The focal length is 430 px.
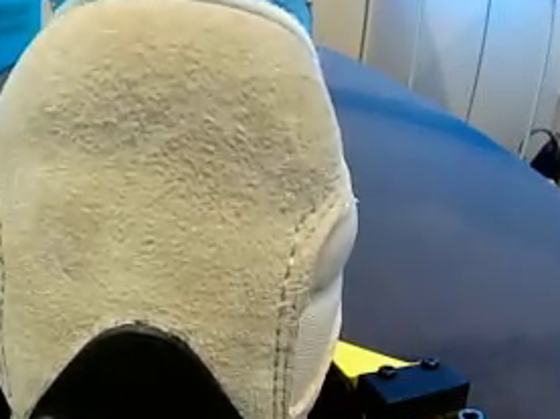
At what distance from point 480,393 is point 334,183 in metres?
0.130

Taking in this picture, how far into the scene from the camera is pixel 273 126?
2.78 inches

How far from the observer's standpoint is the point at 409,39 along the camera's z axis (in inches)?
82.83

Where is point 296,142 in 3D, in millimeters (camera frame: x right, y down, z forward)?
(3, -11, 73)

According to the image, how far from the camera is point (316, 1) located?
2.018 meters

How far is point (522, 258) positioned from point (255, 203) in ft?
0.823

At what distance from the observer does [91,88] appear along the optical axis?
0.203ft

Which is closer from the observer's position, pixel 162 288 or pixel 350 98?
pixel 162 288

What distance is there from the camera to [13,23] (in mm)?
477

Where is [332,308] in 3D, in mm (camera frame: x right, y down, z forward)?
(12, 20, 87)

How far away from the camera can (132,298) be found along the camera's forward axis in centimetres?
6.5

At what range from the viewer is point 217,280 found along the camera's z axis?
6.9 centimetres

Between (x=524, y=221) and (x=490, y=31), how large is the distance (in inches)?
95.32

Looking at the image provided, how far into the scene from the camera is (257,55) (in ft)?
0.224

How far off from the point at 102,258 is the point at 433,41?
99.07 inches

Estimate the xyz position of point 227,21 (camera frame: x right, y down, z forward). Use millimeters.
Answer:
(-8, -31, 66)

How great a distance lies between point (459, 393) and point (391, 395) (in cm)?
1.8

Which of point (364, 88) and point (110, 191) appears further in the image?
point (364, 88)

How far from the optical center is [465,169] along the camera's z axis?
384mm

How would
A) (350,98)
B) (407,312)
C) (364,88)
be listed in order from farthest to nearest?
(364,88) > (350,98) > (407,312)

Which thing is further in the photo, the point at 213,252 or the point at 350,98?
the point at 350,98

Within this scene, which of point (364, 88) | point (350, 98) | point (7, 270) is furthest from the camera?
point (364, 88)
